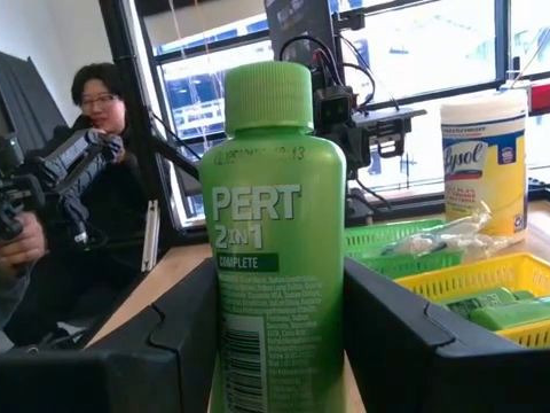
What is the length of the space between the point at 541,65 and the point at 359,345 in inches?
160.05

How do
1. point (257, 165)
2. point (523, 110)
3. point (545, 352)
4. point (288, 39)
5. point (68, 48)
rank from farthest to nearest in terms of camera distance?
1. point (68, 48)
2. point (288, 39)
3. point (523, 110)
4. point (257, 165)
5. point (545, 352)

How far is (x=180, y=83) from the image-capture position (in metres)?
3.53

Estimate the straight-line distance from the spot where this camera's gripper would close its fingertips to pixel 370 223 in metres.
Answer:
0.66

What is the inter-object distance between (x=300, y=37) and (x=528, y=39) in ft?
9.73

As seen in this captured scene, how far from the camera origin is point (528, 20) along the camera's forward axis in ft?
10.55

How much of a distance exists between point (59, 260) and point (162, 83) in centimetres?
300.8

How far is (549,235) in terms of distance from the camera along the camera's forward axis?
58.3 cm

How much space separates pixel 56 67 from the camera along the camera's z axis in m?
3.04

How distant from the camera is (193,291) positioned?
0.08 m

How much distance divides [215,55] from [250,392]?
3702 mm

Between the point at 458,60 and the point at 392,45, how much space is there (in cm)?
58.3

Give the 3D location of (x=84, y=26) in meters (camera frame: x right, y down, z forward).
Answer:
(-1.621, -1.524, 3.040)

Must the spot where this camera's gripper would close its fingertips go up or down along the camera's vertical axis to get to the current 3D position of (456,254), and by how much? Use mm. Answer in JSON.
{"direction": "down", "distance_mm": 32}

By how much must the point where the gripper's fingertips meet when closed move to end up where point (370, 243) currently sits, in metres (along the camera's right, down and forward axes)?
(0.136, 0.036, 0.448)

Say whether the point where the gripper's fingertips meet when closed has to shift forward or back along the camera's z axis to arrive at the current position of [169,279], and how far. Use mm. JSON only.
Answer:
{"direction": "forward", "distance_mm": 539}

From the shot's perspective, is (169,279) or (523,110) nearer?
(523,110)

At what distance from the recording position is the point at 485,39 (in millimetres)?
3311

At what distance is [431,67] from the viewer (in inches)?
134.17

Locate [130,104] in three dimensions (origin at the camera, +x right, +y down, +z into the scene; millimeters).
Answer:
(-292, -204, 729)

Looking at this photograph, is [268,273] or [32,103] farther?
[32,103]

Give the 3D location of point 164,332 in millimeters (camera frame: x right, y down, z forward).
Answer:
(-19, 21, 62)

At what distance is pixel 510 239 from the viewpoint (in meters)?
0.56

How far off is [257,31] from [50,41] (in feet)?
5.85

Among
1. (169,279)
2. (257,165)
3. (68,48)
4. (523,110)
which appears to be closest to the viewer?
(257,165)

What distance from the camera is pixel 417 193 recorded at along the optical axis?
82.5 cm

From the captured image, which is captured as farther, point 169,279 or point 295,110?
point 169,279
